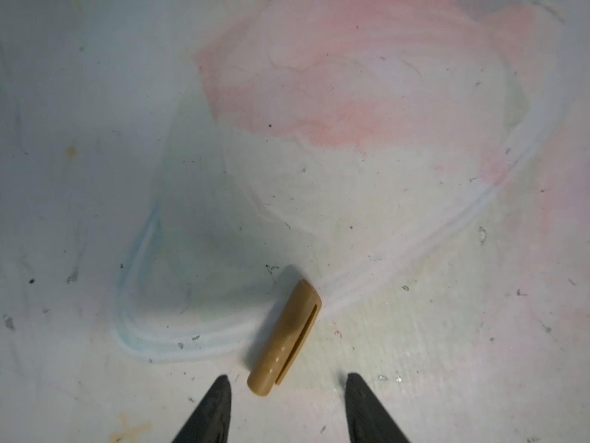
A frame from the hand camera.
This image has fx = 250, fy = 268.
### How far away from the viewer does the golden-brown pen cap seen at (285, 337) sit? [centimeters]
Estimated at 12.1 centimeters.

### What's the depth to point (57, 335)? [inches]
Roughly 4.8 inches from the viewpoint.

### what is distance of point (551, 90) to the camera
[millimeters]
Estimated at 130 millimeters.

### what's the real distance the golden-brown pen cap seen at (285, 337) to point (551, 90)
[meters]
~0.174 meters

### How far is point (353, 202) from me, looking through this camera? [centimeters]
Depth: 12.7 centimeters.

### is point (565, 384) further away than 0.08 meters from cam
yes

